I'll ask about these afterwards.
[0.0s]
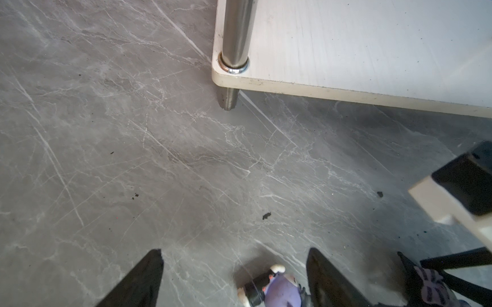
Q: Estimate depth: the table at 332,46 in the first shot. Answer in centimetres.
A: I'd estimate 21.7 cm.
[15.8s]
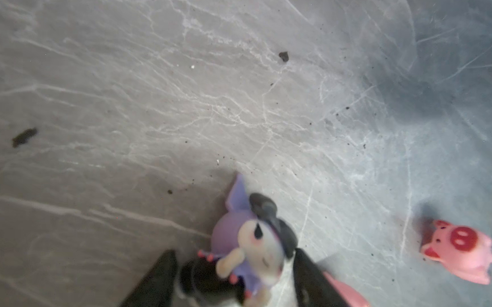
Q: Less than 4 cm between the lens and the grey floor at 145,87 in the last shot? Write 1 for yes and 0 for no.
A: 0
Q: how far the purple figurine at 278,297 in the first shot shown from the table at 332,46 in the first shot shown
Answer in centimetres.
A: ~23.7 cm
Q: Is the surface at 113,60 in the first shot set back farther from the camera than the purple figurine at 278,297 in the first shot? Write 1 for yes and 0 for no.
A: 1
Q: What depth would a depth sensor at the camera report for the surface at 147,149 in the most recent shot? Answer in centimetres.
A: 9.6 cm from the camera.
